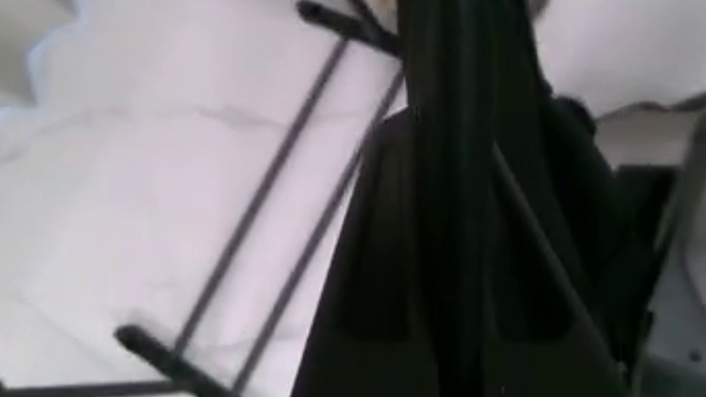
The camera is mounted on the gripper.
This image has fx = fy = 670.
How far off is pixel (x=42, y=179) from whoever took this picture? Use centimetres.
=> 145.3 centimetres
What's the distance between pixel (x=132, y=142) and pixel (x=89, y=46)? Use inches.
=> 11.1 inches
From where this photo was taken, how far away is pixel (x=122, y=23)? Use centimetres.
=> 148.7 centimetres
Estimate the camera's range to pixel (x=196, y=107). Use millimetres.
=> 1374 millimetres
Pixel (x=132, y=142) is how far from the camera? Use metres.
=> 1.403 metres
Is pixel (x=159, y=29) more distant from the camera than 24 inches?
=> Yes
